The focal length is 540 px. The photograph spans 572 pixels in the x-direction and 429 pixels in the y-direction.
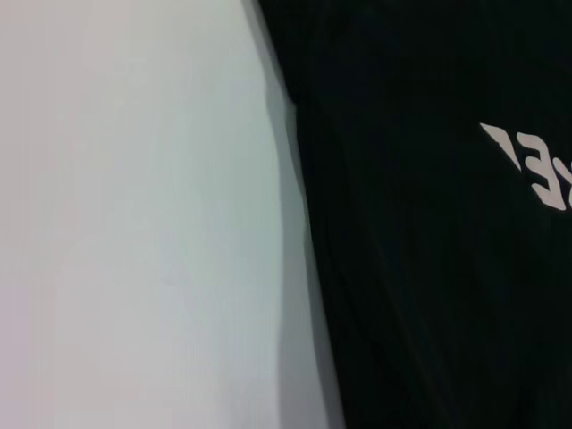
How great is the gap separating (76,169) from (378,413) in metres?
0.147

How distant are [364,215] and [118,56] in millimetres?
120

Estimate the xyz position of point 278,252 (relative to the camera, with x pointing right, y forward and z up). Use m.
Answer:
(-0.001, 0.226, -0.015)

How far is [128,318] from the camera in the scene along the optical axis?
7.22 inches

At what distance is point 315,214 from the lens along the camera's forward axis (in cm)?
24.1

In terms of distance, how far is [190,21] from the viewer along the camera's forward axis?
0.246 metres

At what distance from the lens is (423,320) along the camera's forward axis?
23.7cm

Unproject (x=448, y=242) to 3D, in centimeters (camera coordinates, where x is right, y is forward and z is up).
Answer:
(8.3, 27.0, -1.2)

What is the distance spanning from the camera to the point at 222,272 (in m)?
0.209

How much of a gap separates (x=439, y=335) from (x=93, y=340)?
0.481 ft

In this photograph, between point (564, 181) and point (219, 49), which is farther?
point (564, 181)

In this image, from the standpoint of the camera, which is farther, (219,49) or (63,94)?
(219,49)

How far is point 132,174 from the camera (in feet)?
0.667

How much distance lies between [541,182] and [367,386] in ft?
0.670

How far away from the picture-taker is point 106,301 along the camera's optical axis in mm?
182

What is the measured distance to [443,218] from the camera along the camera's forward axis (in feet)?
0.904

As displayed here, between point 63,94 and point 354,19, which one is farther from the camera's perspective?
point 354,19

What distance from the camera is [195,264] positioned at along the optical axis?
8.02 inches

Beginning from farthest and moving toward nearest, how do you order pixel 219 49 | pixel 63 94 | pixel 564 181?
pixel 564 181 → pixel 219 49 → pixel 63 94

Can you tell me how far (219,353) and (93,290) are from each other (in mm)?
49

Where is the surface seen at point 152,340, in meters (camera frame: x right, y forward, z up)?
(-0.043, 0.185, -0.042)

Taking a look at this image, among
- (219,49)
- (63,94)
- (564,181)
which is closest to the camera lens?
(63,94)

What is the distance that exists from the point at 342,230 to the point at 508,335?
0.106 meters
